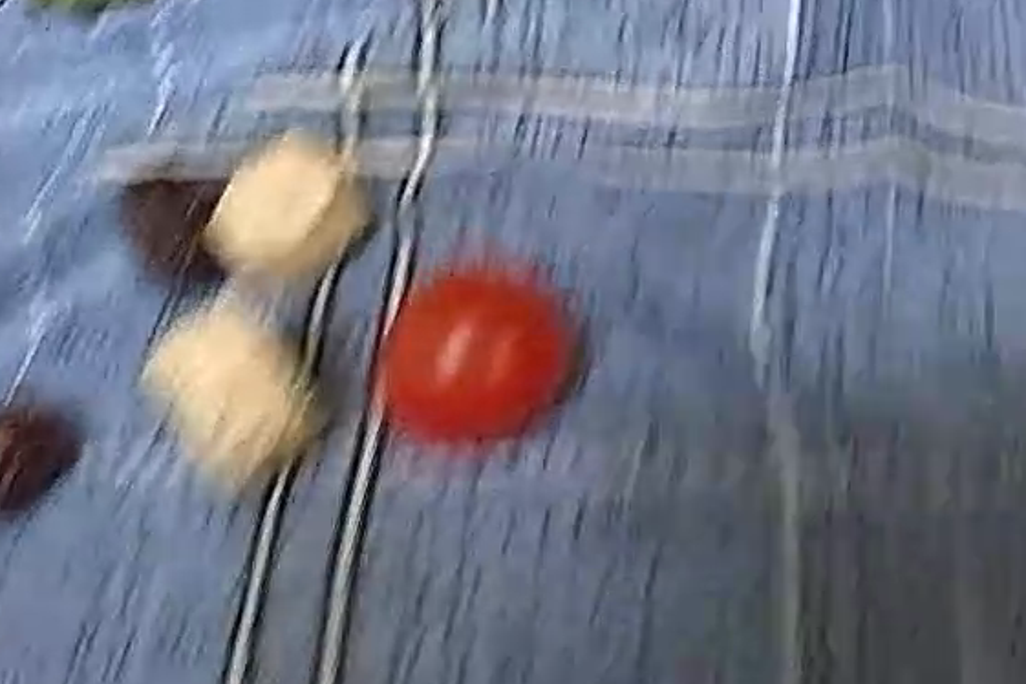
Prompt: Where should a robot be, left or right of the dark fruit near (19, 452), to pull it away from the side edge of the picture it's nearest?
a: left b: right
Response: b

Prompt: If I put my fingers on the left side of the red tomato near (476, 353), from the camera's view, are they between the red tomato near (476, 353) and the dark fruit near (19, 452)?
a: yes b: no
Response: a

